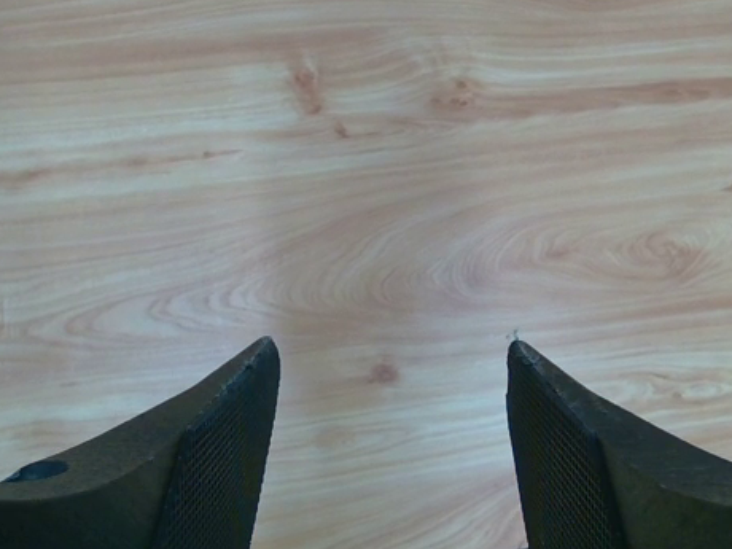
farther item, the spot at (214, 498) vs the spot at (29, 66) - the spot at (29, 66)
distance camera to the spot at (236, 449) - 4 in
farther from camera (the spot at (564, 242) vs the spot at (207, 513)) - the spot at (564, 242)
